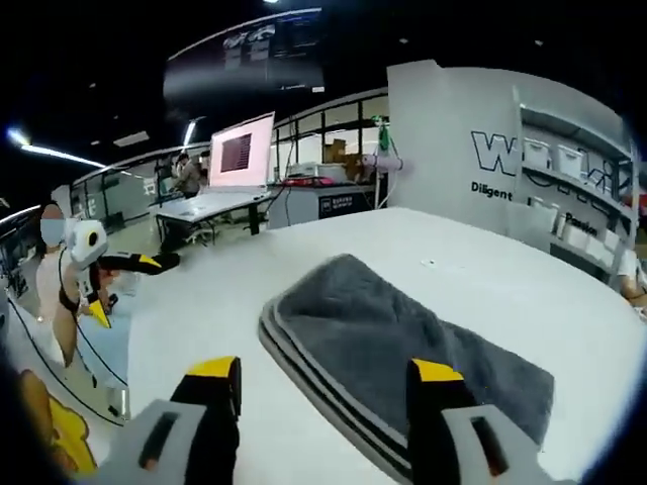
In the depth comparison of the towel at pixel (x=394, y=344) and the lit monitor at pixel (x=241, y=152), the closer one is the towel.
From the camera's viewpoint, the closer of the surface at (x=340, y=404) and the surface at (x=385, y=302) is the surface at (x=340, y=404).
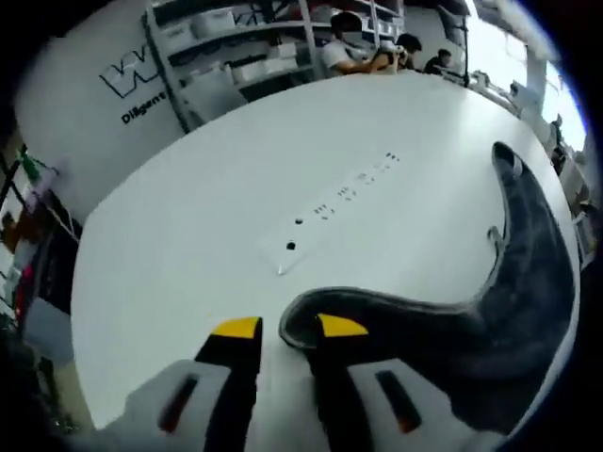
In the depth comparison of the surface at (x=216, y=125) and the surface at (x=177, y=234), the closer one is the surface at (x=177, y=234).
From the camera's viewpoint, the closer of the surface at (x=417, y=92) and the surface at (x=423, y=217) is the surface at (x=423, y=217).
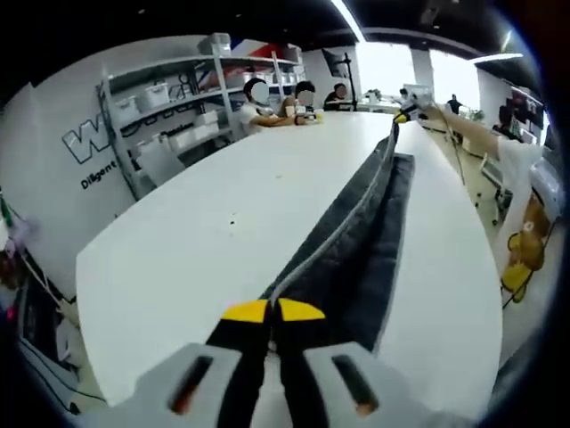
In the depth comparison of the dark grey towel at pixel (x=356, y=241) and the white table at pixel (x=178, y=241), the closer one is the dark grey towel.
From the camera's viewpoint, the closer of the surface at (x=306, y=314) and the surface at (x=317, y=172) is the surface at (x=306, y=314).
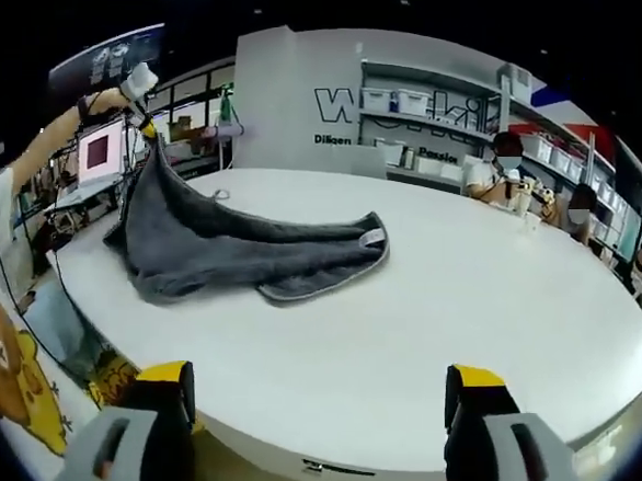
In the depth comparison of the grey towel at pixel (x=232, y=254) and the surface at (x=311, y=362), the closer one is the surface at (x=311, y=362).
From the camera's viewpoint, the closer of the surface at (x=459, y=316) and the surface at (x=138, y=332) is the surface at (x=138, y=332).
